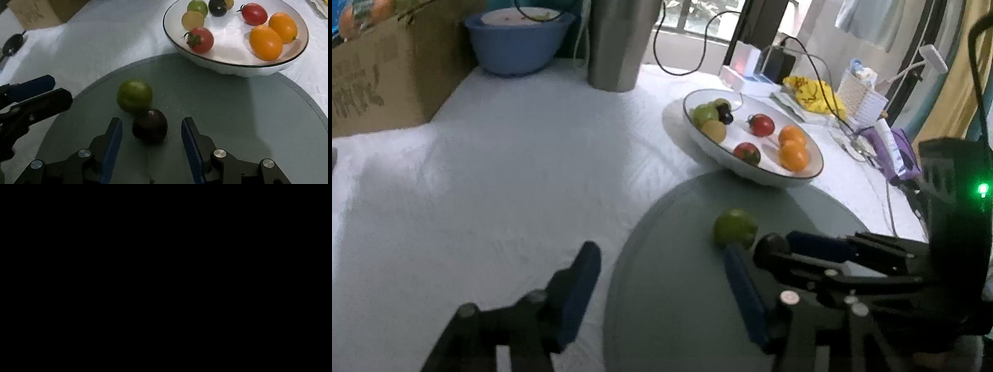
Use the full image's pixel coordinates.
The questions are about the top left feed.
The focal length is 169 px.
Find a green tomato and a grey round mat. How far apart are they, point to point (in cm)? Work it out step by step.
Green tomato: at (134, 96), depth ≈ 13.8 cm
Grey round mat: at (249, 117), depth ≈ 11.9 cm
Difference in the image plane ≈ 9.6 cm
Depth difference = 13.8 - 11.9 = 1.9 cm
Distance = √(difference in the image plane² + depth difference²) = √(9.6² + 1.9²) = 9.8 cm
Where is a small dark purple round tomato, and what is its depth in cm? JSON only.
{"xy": [149, 126], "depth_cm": 11.9}
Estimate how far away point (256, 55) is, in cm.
13.7
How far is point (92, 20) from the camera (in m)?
0.32
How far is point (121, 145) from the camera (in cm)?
13.7
